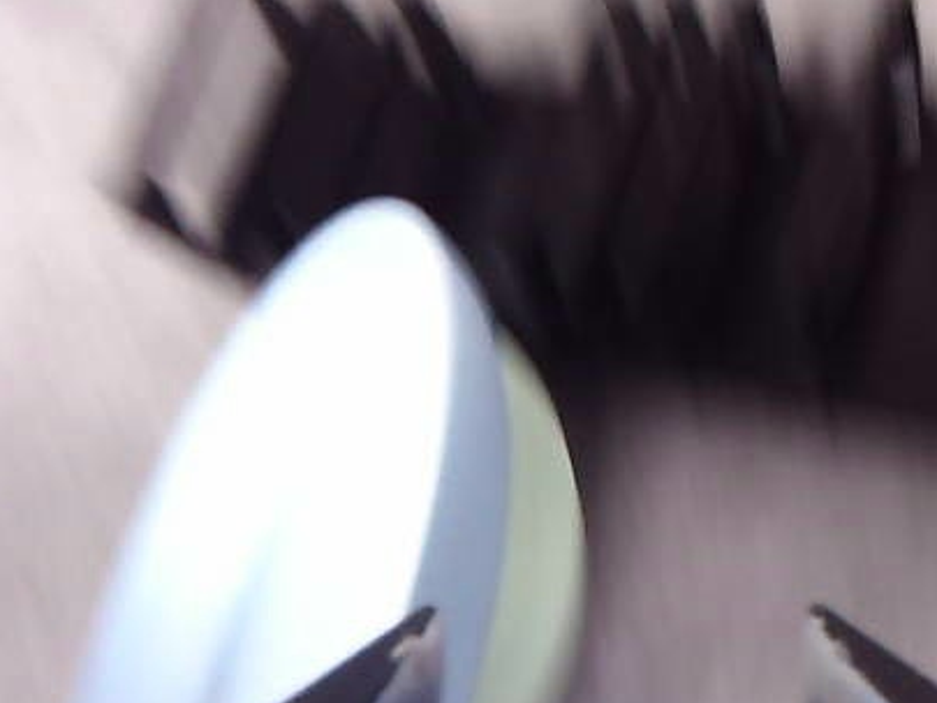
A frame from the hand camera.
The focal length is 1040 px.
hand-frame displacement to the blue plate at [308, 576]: 8.5 centimetres left / 6.6 centimetres down / 13.3 centimetres forward
